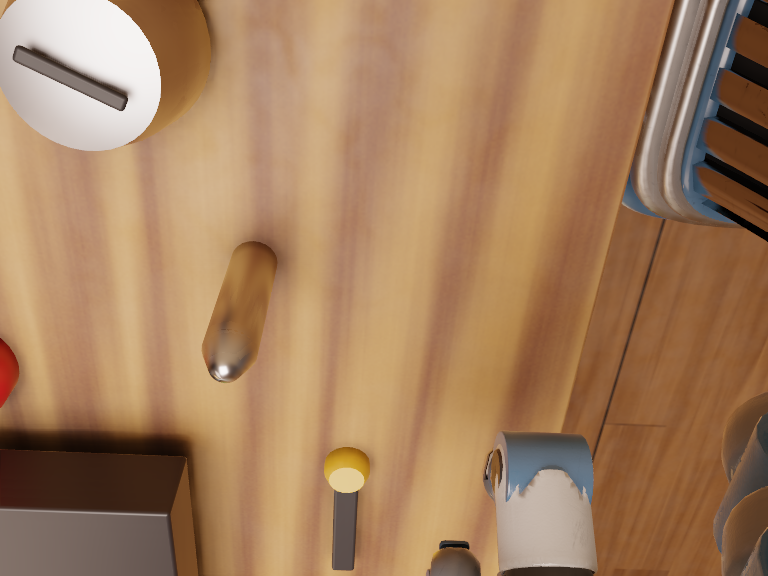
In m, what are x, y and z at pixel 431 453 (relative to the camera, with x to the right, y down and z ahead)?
(0.027, 0.094, 0.419)

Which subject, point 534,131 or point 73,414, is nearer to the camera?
point 534,131

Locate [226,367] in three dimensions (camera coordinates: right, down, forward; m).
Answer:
(-0.059, 0.030, 0.277)

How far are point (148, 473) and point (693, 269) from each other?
113.6 cm

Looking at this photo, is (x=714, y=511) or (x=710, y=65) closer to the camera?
(x=710, y=65)

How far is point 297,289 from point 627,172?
0.16 meters

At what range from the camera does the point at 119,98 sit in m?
0.25

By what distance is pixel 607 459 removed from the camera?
1531 mm

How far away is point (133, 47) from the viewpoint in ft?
0.81

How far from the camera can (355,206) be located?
0.34 meters

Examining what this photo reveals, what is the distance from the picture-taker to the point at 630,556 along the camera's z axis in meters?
1.70

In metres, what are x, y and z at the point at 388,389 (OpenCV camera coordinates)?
(0.002, 0.054, 0.394)

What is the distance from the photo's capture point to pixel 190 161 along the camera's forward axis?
32.4 centimetres

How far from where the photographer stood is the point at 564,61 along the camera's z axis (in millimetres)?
303

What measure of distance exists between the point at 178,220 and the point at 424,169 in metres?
0.12

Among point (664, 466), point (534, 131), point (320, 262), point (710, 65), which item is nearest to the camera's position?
point (534, 131)

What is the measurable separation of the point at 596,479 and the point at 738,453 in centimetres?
154.5

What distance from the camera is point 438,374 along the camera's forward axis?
38.9 centimetres

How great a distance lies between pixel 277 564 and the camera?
18.43 inches

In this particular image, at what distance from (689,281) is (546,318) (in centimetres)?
104.0

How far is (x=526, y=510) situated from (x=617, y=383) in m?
1.28

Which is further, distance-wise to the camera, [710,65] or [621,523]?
[621,523]

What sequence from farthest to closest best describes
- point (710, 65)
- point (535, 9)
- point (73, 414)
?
point (710, 65), point (73, 414), point (535, 9)
